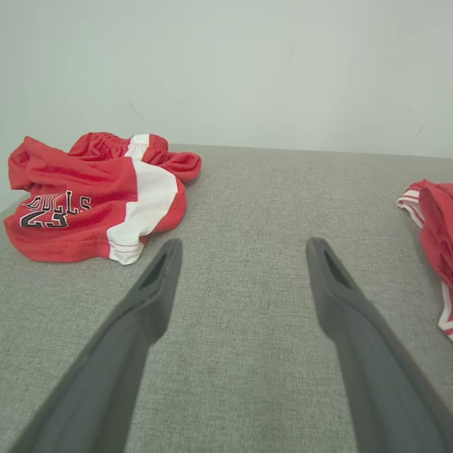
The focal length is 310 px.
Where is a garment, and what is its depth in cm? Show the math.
Pixel: (106, 199)
Edge pixels: (30, 195), (186, 201)
Size in the image = √((186 − 30)² + (201 − 195)²) = 156 px
Real size ≈ 15.2 cm
Depth = focal length × real size / size in the image = 310 × 15.2 / 156 = 30.2 cm
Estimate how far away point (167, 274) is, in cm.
9.1
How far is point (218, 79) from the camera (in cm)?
58.8
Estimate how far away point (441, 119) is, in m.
0.581
